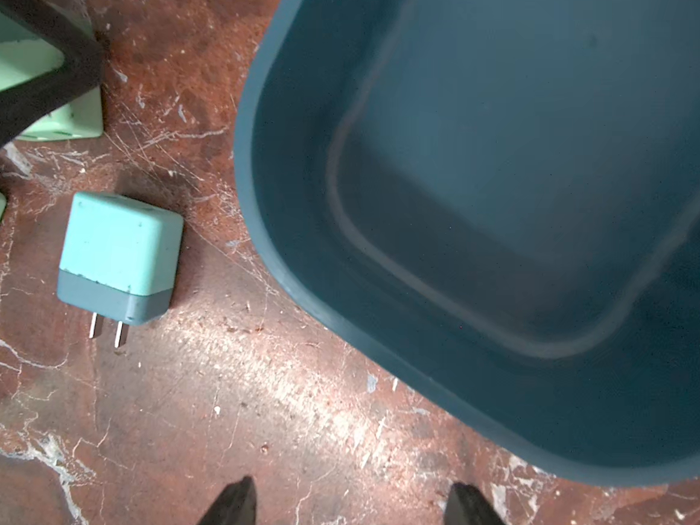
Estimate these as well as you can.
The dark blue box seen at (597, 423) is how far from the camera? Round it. 0.13 m
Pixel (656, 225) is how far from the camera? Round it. 0.16 m
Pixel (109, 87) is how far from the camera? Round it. 0.19 m
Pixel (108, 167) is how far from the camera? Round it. 0.19 m
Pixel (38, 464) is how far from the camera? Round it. 0.22 m
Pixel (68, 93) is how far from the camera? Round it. 0.16 m
